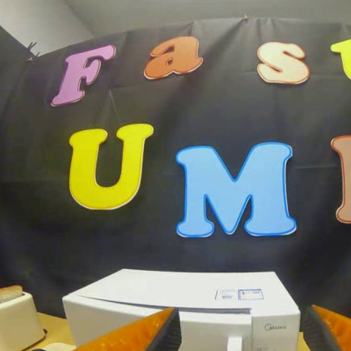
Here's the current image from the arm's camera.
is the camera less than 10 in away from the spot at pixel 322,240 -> no
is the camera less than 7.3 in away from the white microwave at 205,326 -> no
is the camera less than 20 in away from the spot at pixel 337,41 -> no
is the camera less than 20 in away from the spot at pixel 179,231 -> no
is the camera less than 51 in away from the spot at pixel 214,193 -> yes
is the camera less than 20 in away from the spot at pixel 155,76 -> no
